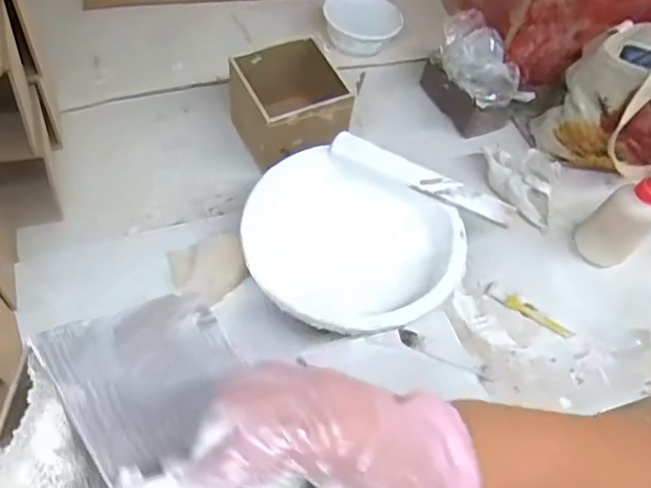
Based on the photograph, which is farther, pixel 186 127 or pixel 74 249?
pixel 186 127

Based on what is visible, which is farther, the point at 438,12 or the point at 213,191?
the point at 438,12

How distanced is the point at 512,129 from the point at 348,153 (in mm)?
295

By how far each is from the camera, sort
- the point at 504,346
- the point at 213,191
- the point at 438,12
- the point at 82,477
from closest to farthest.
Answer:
the point at 82,477
the point at 504,346
the point at 213,191
the point at 438,12

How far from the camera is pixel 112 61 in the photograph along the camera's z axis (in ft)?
2.68

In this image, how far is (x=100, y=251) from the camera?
2.171 ft

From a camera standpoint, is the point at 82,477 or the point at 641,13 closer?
the point at 82,477

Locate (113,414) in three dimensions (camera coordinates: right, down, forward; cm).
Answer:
(-10.5, 8.4, 28.6)

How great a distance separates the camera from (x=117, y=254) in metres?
0.66

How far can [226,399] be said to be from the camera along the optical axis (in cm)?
24.9

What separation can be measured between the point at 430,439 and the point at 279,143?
493 millimetres

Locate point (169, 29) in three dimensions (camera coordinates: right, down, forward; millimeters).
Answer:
(-228, -314, 853)

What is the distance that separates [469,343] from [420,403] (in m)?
0.38

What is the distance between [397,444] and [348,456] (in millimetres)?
23

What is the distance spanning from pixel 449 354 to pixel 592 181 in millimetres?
346

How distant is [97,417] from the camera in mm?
281

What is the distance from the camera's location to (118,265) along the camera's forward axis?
2.159 feet

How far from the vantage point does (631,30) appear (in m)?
0.73

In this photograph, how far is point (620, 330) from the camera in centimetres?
67.0

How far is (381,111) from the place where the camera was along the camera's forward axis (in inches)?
32.77

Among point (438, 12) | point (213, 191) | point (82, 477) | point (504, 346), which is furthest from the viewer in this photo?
point (438, 12)

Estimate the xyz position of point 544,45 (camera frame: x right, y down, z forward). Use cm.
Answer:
(28.5, -26.0, 79.9)

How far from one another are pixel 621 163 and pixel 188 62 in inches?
22.73
